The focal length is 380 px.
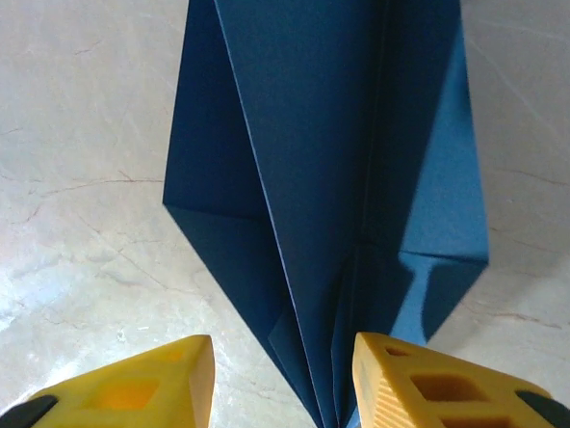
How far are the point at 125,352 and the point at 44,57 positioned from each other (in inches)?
5.95

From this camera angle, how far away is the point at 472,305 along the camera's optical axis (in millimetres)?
115

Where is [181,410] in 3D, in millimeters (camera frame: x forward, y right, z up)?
(67, -19, -35)

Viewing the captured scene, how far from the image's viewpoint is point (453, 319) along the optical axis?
0.392 ft

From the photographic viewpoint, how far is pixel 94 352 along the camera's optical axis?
219 millimetres

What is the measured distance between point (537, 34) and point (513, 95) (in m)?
0.014

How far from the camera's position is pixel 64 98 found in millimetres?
160

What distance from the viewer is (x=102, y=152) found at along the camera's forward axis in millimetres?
161

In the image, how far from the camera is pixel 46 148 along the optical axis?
0.177 meters

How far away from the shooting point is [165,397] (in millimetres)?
64

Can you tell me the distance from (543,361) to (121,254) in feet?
0.556

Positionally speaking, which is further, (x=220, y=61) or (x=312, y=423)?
(x=312, y=423)

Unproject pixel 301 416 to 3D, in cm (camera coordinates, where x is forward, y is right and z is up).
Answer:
(16.3, 0.7, -8.7)

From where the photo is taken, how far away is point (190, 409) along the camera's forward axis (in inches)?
2.88

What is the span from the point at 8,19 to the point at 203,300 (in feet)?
0.485

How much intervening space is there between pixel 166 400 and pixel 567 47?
0.366ft

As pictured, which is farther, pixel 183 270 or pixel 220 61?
pixel 183 270

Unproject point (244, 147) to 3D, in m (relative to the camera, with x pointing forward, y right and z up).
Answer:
(0.100, -0.011, 0.018)

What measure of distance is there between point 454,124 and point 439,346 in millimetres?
73

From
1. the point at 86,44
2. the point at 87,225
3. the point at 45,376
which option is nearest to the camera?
the point at 86,44

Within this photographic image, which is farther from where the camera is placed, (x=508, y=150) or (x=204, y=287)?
(x=204, y=287)

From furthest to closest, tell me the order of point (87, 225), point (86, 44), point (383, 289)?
point (87, 225) > point (86, 44) > point (383, 289)

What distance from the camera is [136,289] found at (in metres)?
0.182
